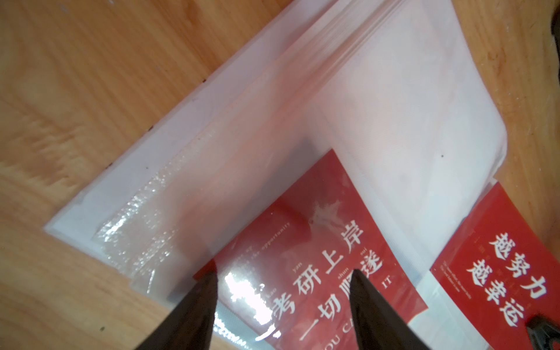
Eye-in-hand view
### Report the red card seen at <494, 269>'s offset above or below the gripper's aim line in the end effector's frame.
6.5 centimetres down

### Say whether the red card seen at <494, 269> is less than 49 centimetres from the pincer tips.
Yes

